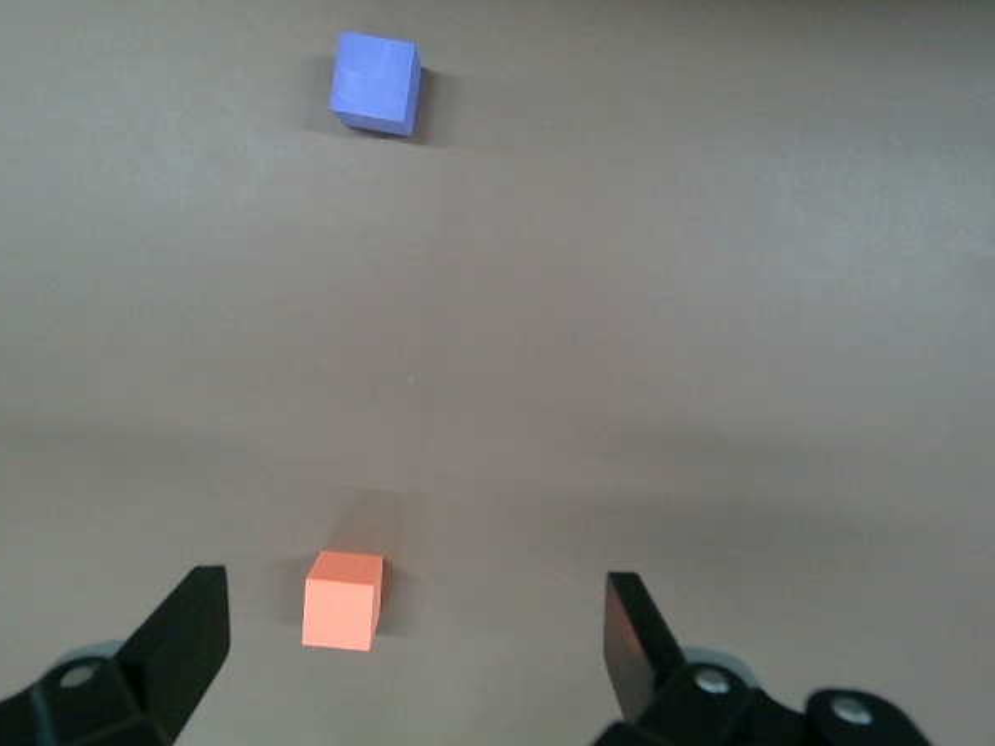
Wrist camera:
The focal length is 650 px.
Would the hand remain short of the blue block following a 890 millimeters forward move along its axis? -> no
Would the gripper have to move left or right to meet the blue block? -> Confirmed: left.
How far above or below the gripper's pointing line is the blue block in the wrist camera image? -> Roughly 236 millimeters up.
